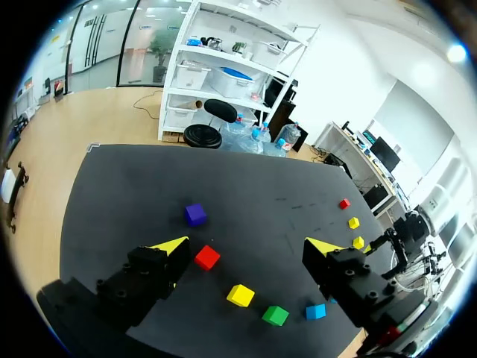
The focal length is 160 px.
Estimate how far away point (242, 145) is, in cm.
127.2
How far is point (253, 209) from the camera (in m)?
0.361
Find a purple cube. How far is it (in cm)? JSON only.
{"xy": [195, 213], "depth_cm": 26.5}
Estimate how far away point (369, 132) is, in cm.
240.3
